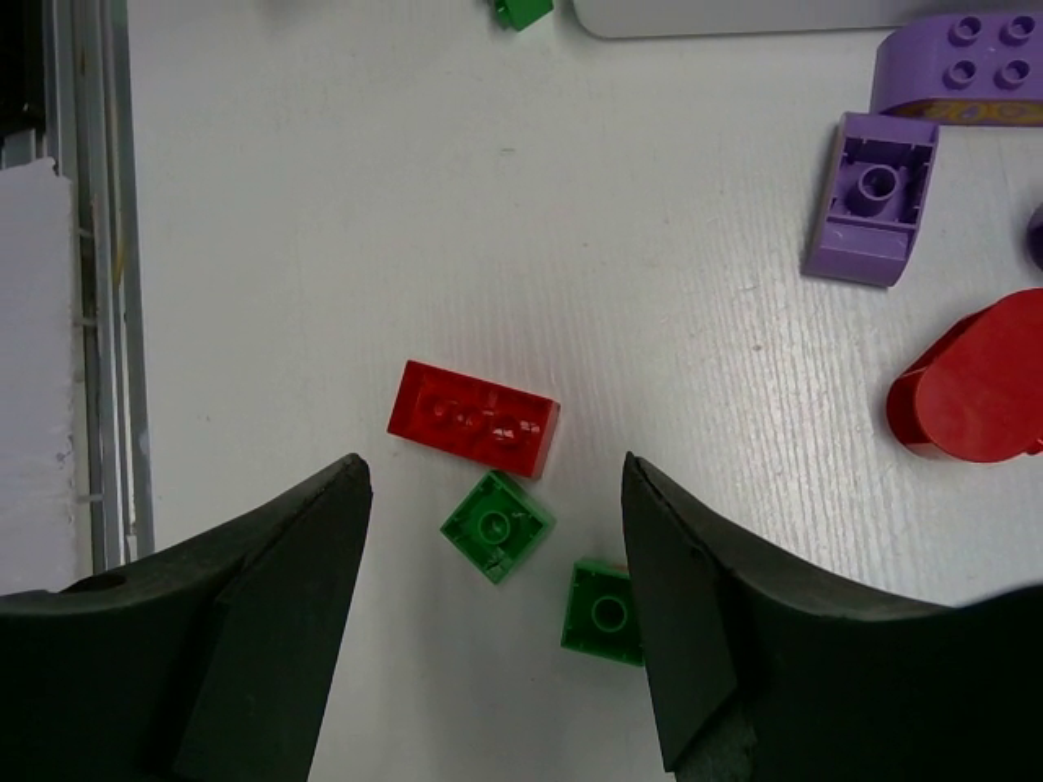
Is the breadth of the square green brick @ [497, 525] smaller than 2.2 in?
Yes.
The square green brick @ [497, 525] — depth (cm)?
25.3
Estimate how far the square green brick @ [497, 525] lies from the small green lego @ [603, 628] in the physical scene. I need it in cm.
5.6
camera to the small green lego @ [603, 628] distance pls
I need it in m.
0.235
